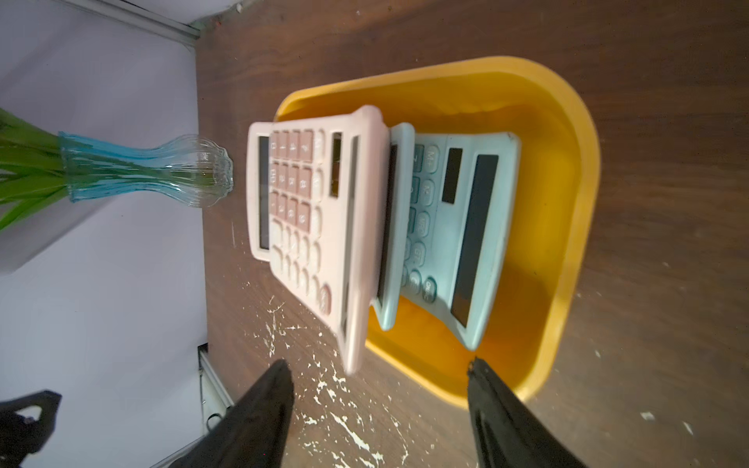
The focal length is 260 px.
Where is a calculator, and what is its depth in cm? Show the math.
Position in the image: (464, 176)
Endpoints: (443, 321), (469, 134)
Size in pixels = sqrt((469 - 443)^2 + (321 - 134)^2) = 189 px
Real size: about 11.0 cm
Depth = focal length * real size / size in pixels = 260 * 11.0 / 189 = 15.1 cm
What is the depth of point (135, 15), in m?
0.464
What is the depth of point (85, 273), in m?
0.528
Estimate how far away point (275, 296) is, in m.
0.411
